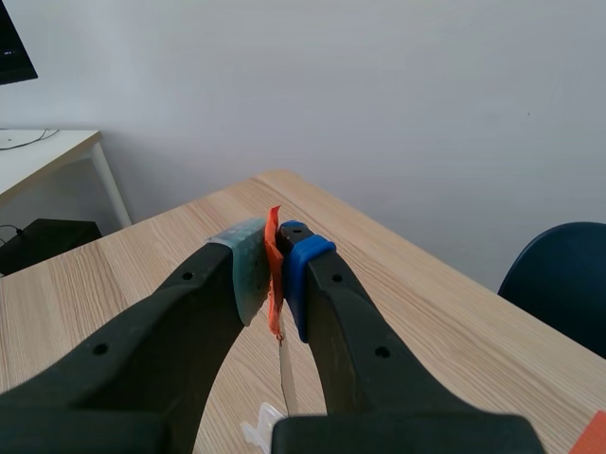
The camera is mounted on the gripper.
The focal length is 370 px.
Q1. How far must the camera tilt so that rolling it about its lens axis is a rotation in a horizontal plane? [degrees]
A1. 53

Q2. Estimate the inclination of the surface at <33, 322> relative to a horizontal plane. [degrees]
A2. 0

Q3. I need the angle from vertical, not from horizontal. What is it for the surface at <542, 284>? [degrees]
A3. 21

